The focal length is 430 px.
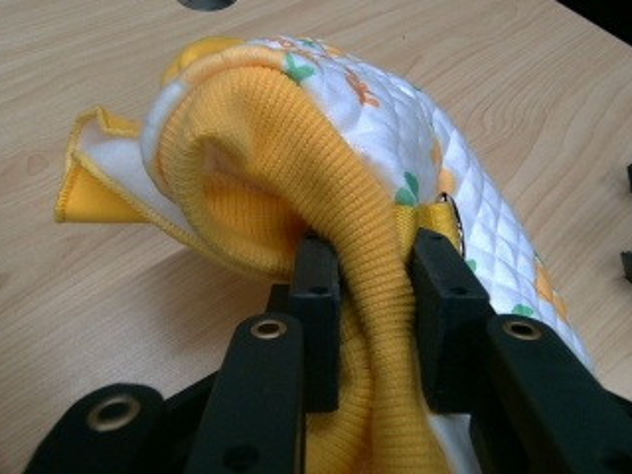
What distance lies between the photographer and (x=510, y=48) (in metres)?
0.33

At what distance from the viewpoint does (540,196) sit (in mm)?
257

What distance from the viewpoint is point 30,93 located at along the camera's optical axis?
0.27 m

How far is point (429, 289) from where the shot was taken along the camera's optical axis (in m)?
0.08

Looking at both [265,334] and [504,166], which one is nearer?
[265,334]

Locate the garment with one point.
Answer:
(423, 149)

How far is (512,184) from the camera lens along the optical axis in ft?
0.85

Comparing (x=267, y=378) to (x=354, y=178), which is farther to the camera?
(x=354, y=178)

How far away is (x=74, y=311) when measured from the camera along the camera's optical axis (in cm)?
20.2

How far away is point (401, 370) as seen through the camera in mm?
85

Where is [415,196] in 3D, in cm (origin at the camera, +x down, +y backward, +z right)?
(-1.0, -10.6, 2.5)

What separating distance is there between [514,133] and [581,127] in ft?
0.17

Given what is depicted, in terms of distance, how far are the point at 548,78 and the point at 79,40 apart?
0.34 meters

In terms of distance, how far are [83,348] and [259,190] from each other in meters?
0.14

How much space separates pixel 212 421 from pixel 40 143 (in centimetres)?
25.8

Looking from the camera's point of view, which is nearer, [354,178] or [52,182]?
[354,178]

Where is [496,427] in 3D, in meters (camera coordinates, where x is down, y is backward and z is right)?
(0.031, -0.069, 0.029)

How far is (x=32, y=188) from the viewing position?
0.23 meters
